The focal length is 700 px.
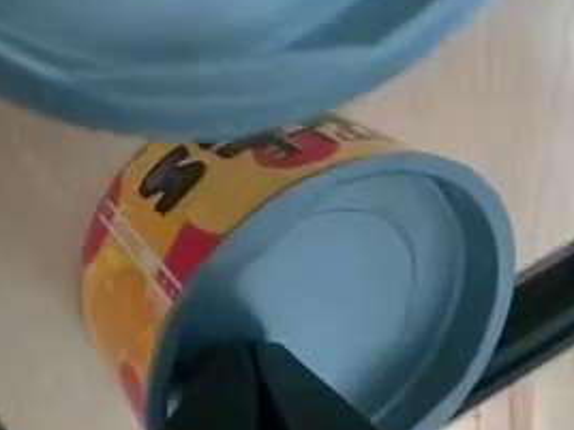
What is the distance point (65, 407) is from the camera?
12.5cm

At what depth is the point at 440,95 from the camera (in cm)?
14.3

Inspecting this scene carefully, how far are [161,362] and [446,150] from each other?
79mm

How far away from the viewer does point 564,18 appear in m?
0.153

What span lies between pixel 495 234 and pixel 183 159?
0.181 feet

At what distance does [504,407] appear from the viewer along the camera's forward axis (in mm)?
295

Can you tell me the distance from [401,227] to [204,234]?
41mm

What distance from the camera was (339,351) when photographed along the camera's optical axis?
12.8cm

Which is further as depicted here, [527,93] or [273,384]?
[527,93]

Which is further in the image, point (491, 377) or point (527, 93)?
point (491, 377)

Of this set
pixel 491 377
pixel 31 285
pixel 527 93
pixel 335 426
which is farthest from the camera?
pixel 491 377

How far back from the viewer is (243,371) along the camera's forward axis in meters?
0.094

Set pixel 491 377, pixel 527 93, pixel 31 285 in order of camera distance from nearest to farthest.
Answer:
pixel 31 285
pixel 527 93
pixel 491 377

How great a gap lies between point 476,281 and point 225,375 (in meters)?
0.061

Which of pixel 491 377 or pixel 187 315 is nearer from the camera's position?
pixel 187 315

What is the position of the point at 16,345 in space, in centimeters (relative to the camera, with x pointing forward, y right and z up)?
(11.5, -4.7, -2.3)

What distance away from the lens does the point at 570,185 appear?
17.4cm

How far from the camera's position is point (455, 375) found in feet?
0.447

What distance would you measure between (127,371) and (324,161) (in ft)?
0.141

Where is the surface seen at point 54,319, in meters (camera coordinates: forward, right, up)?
(0.117, -0.041, -0.018)

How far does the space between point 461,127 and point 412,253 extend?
34 millimetres

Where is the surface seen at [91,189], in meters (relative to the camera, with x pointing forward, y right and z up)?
(0.113, -0.033, 0.004)

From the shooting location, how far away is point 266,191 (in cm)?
9.9
